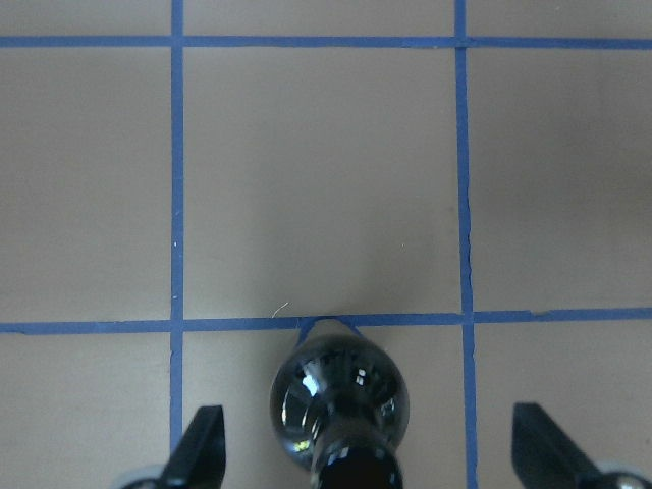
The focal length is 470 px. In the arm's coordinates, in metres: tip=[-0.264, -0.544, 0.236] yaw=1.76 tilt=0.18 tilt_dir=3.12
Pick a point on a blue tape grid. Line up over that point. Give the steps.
Blue tape grid: pixel (177, 41)
Spot straight below the gripper: (349, 374)
Gap right in the image ≈ -0.132 m
Gap up in the image ≈ 0.251 m
Image right, in the arm's axes = (cos(yaw), sin(yaw)) = (cos(1.76), sin(1.76)) = (-0.188, 0.982)
Image up, in the arm's axes = (-sin(yaw), cos(yaw)) = (-0.982, -0.188)
Move = gap right × image right + gap up × image up = -0.132 × (-0.188, 0.982) + 0.251 × (-0.982, -0.188) = (-0.222, -0.177) m
Target = tip + move = (-0.264, -0.544) + (-0.222, -0.177) = (-0.486, -0.721) m
Length of the move = √((-0.222)² + (-0.177)²) = 0.284 m
Already lined up (within 0.02 m)? 0.284 ≥ 0.02, so no
